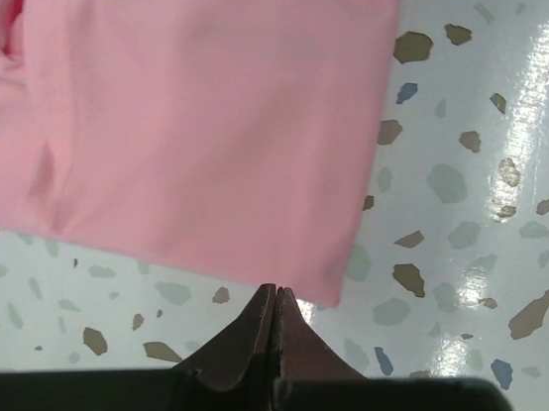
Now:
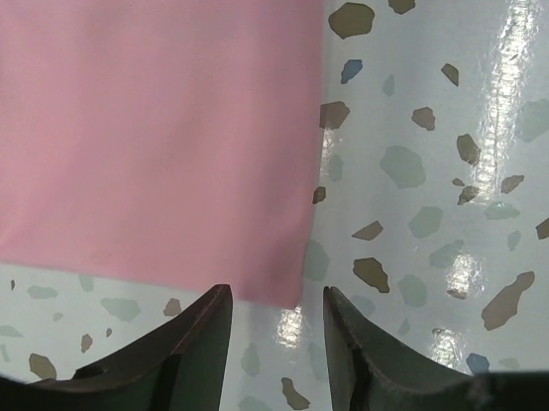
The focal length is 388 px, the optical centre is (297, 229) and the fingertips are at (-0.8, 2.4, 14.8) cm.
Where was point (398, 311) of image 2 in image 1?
[431, 315]
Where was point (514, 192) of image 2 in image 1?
out of view
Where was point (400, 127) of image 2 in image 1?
[448, 147]
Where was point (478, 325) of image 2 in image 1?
[504, 334]
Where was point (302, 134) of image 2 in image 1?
[358, 147]
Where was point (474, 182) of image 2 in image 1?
[512, 202]
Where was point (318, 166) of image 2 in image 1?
[370, 177]
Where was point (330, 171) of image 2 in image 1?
[380, 182]
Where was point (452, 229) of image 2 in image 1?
[487, 243]
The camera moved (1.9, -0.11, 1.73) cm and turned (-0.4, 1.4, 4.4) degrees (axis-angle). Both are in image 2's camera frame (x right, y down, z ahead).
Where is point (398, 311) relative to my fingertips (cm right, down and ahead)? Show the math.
Match in image 1: (431, 315)
Lens distortion: small
Corrected for the turn = (431, 315) rotated by (0.4, -1.4, -4.4) degrees = (426, 301)
Parallax in x = 426 - 398 = 28 px
Pixels from centre = 426 - 297 = 129 px
Depth = (focal length * move right - pixels from centre * move ahead) / parallax = (388 * 1.9 - 129 * 1.73) / 28 = (737.2 - 223.17) / 28 = 514.03 / 28 = 18.4 cm
Right of the camera = (x - centre x) * depth / focal length = (398 - 297) * 18.4 / 388 = 4.8 cm
Down from the camera = (y - centre y) * depth / focal length = (311 - 229) * 18.4 / 388 = 3.9 cm
Offset = (right, down, depth) - fingertips = (4.8, 3.9, 18.4) - (-0.8, 2.4, 14.8) = (5.6, 1.5, 3.6) cm
Between the fingers? no
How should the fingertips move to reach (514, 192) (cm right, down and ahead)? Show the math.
Match in image 1: out of view, so can't triangulate
Depth ≈ 16.3 cm
Right of the camera = (x - centre x) * depth / focal length = (514 - 297) * 16.3 / 388 = 9.1 cm
Down from the camera = (y - centre y) * depth / focal length = (192 - 229) * 16.3 / 388 = -1.6 cm
Offset = (right, down, depth) - fingertips = (9.1, -1.6, 16.3) - (-0.8, 2.4, 14.8) = (9.9, -4.0, 1.5) cm
Between the fingers? no
